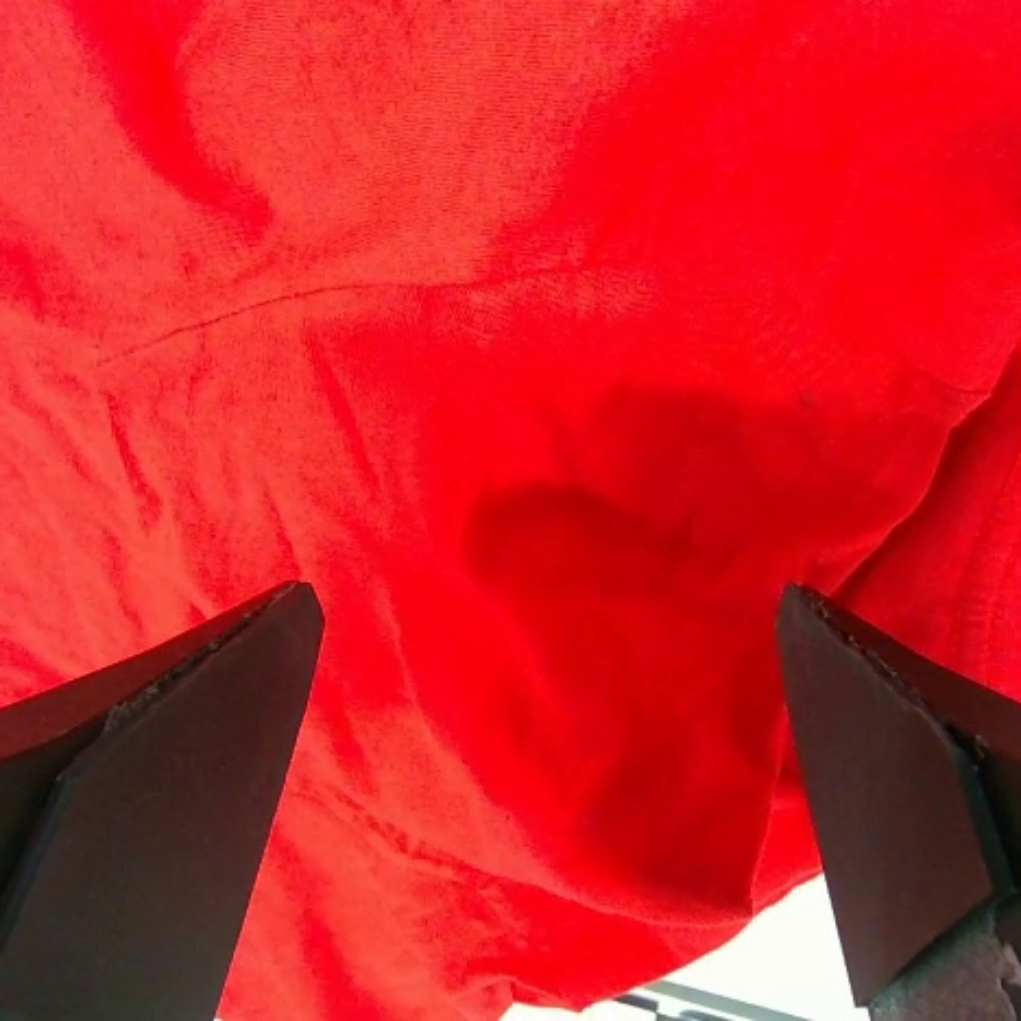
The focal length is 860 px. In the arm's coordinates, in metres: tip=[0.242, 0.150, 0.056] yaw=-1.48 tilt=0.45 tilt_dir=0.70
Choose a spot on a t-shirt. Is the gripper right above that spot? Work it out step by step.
T-shirt: at (550, 317)
Spot straight below the gripper: (608, 491)
Gap right in the picture ≈ -0.010 m
Gap up in the picture ≈ 0.040 m
Picture right, in the arm's axes = (cos(yaw), sin(yaw)) = (cos(-1.48), sin(-1.48)) = (0.091, -0.996)
Picture up, in the arm's axes = (-sin(yaw), cos(yaw)) = (0.996, 0.091)
Move = gap right × picture right + gap up × picture up = -0.010 × (0.091, -0.996) + 0.040 × (0.996, 0.091) = (0.039, 0.014) m
New position = tip + move = (0.242, 0.150) + (0.039, 0.014) = (0.281, 0.164) m
Distance to move = √(0.039² + 0.014²) = 0.041 m
Lined up (within 0.02 m)? 0.041 ≥ 0.02, so no
